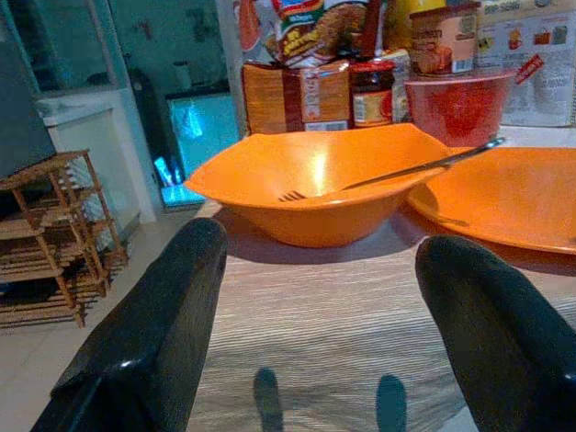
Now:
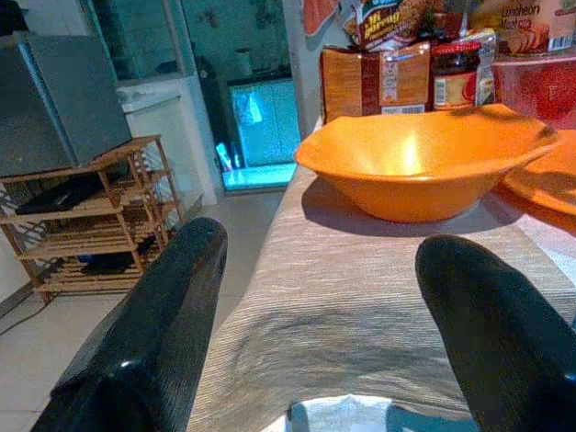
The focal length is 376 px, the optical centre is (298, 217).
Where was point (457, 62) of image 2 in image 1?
[373, 81]
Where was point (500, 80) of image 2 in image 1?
[412, 99]
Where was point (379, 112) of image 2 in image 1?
[303, 128]
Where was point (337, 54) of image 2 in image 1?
[258, 70]
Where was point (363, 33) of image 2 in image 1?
[282, 50]
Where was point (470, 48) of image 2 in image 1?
[384, 67]
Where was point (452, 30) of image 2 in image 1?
[368, 50]
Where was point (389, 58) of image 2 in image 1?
[310, 75]
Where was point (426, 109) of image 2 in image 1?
[348, 126]
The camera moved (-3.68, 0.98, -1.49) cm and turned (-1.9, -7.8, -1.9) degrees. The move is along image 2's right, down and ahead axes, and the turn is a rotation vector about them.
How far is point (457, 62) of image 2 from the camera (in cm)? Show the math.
In image 1: (373, 81)
Lens distortion: small
Without the rotation = (373, 81) rotated by (1.9, 7.8, 1.9) degrees = (434, 65)
Disparity in x = 434 - 457 = -23 px
Pixels from centre = 434 - 298 = 136 px
Depth = (focal length * move right - pixels from centre * move ahead) / disparity = (376 * (-3.68) - 136 * (-1.49)) / (-23) = (-1383.68 - (-202.64)) / (-23) = -1181.04 / (-23) = 51.3 cm
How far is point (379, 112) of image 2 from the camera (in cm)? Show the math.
In image 1: (303, 128)
Lens distortion: small
Without the rotation = (303, 128) rotated by (1.9, 7.8, 1.9) degrees = (358, 115)
Disparity in x = 358 - 379 = -21 px
Pixels from centre = 358 - 298 = 60 px
Depth = (focal length * move right - pixels from centre * move ahead) / disparity = (376 * (-3.68) - 60 * (-1.49)) / (-21) = (-1383.68 - (-89.4)) / (-21) = -1294.28 / (-21) = 61.6 cm
